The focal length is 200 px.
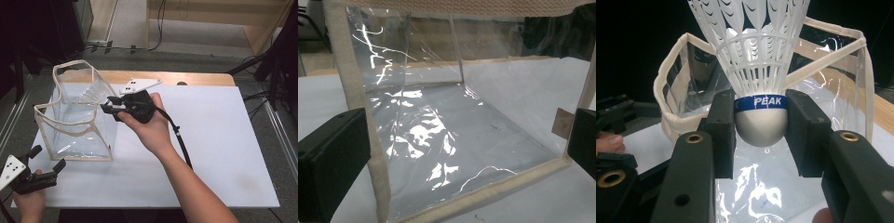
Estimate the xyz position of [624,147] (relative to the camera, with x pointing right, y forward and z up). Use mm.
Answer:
(-189, 315, -56)

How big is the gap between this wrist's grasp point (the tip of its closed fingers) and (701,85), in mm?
204

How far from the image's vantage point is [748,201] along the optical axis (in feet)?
0.974

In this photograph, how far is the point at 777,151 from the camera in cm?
35.4

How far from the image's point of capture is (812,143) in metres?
0.081

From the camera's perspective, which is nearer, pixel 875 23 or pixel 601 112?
pixel 601 112

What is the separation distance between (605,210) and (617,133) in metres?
0.311

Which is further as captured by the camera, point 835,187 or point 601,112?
point 601,112

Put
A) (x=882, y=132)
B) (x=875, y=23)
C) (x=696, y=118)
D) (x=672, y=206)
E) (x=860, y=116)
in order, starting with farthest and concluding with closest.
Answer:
(x=875, y=23), (x=882, y=132), (x=860, y=116), (x=696, y=118), (x=672, y=206)

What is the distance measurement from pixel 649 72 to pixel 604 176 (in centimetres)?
78.3

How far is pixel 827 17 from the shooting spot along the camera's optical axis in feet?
3.539

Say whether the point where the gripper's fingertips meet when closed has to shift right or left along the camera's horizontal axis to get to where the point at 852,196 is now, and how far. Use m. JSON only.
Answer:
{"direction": "right", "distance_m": 0.022}

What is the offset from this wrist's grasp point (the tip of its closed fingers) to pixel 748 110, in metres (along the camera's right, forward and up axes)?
(-0.008, -0.014, 0.007)

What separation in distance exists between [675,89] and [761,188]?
19.2cm

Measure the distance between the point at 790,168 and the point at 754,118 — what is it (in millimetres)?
258

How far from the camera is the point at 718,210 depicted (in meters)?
0.291

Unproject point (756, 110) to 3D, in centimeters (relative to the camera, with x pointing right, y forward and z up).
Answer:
(0.6, 9.7, 0.1)

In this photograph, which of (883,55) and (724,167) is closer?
(724,167)

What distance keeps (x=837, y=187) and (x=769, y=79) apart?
0.186 ft

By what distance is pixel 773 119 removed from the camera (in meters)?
0.098

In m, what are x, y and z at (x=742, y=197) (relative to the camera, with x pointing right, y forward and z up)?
(-0.003, 0.301, -0.129)

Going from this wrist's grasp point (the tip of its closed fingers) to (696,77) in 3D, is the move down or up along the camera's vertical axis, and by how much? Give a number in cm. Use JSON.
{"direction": "up", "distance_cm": 5.5}

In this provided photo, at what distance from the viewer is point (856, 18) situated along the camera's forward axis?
3.619 ft

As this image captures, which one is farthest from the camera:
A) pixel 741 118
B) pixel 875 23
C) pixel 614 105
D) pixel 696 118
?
pixel 875 23

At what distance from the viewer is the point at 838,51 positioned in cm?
20.3

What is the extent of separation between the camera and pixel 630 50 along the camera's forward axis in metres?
0.683

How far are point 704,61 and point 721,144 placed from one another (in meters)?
0.222
